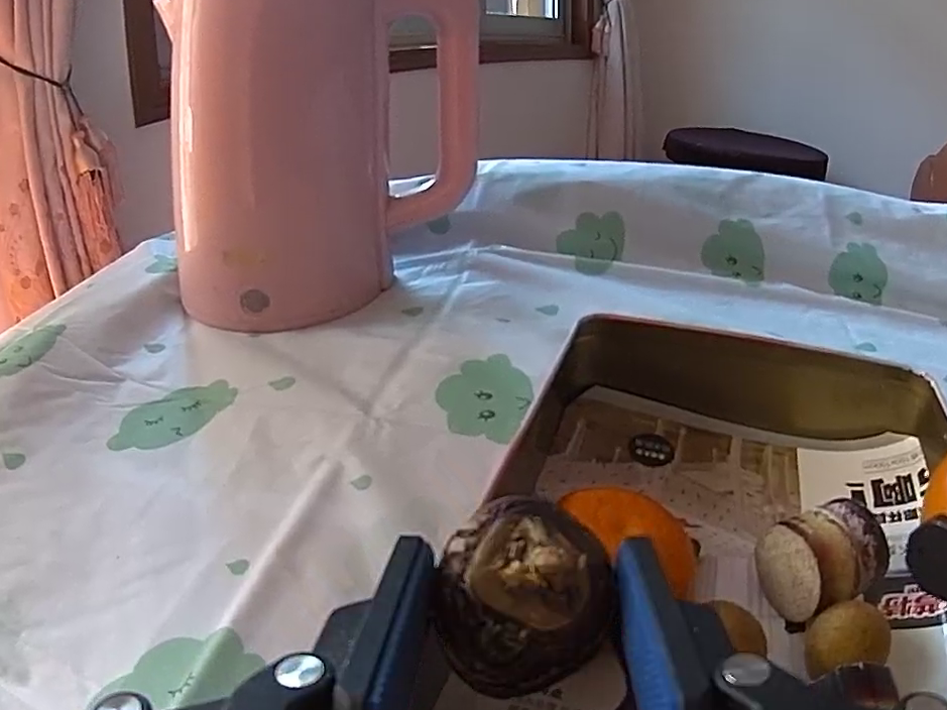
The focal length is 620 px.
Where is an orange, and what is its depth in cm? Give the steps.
Position in the image: (616, 511)
Opposite edges: (569, 492), (696, 566)
Size in pixels = √((696 − 569)² + (566 − 492)²) = 147 px
Physical size ≈ 4.2 cm
Distance from the camera = focal length × physical size ÷ size in pixels = 620 × 4.2 ÷ 147 = 17.7 cm
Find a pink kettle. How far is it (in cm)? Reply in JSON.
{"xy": [279, 42], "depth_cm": 26.2}
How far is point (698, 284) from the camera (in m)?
0.372
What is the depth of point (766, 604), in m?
0.176
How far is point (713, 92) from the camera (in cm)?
221.8
